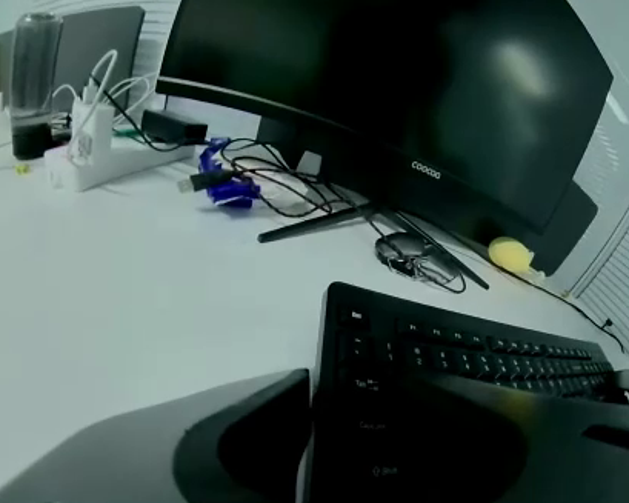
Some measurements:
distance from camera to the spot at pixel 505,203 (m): 0.28
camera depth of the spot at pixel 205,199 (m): 0.25
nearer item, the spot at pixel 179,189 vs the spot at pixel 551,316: spot at pixel 179,189
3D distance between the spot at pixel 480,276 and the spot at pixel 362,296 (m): 0.33
